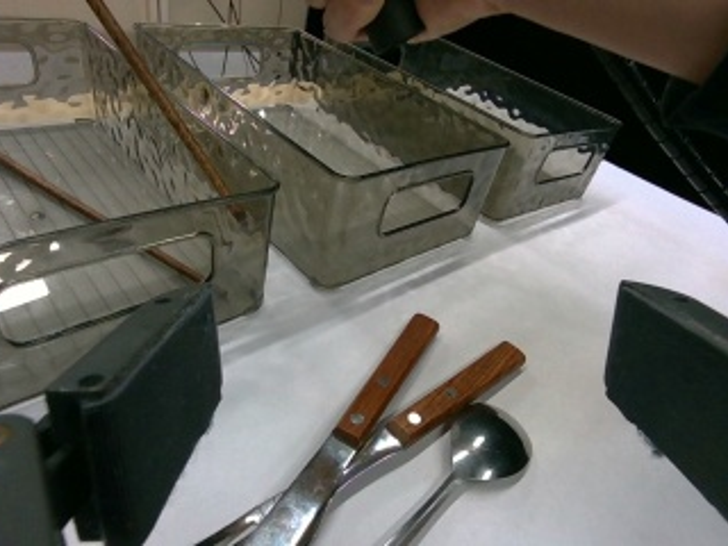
Estimate the distance that separates the spoon at 467,451 and pixel 453,123. (in millimetres) Just the number.
Answer:
241
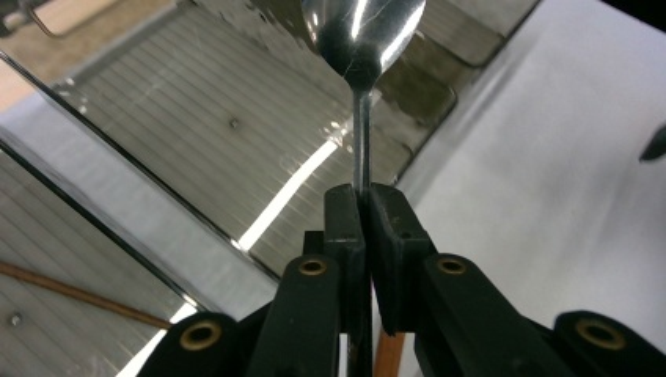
Estimate the distance that separates the ribbed bin floor at 203,134 and pixel 418,192. (in millimetres) Just the number.
Answer:
174
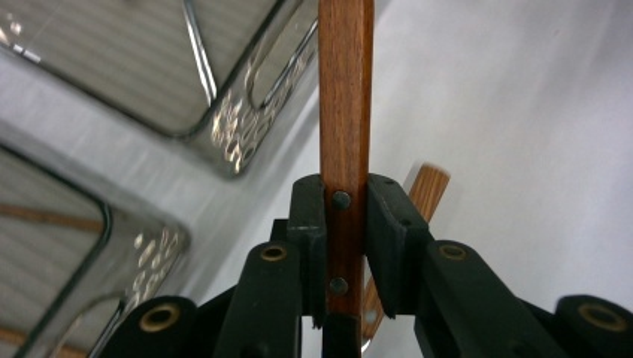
Estimate the distance that separates pixel 212,236 and the knife at 344,112. (in millimetres) Just the number.
Answer:
128
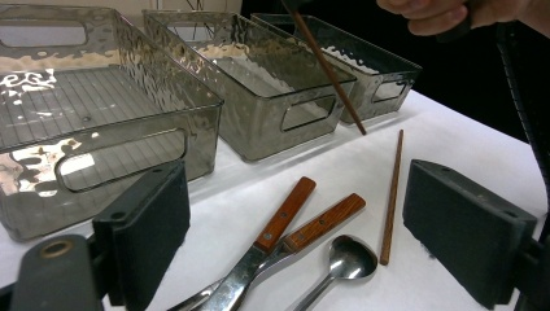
Estimate the distance that separates the spoon at 346,259 and pixel 11,117. (in millimetres) Just the number.
Answer:
336
